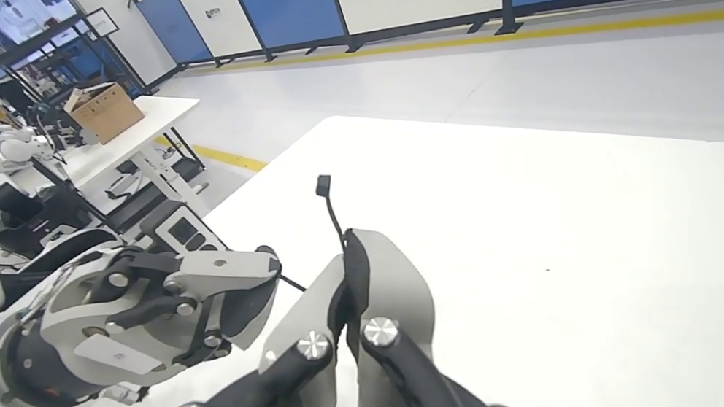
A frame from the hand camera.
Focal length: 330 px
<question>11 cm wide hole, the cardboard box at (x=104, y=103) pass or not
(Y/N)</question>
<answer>N</answer>
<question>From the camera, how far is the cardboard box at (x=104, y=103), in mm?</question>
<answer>1362</answer>
